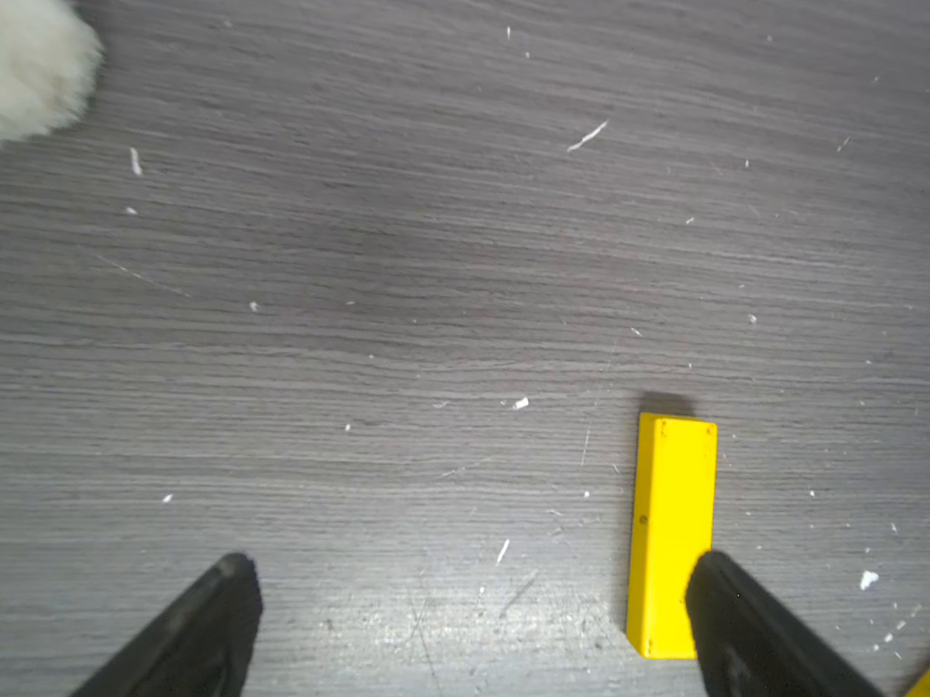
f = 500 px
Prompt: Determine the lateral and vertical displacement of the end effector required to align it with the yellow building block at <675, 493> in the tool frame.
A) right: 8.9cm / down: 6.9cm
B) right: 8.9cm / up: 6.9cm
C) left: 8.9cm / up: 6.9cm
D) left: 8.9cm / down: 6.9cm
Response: A

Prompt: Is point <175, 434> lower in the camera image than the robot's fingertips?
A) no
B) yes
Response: A

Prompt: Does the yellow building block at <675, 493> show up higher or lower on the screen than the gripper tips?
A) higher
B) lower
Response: A

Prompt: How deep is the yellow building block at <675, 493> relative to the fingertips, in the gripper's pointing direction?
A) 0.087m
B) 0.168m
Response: A

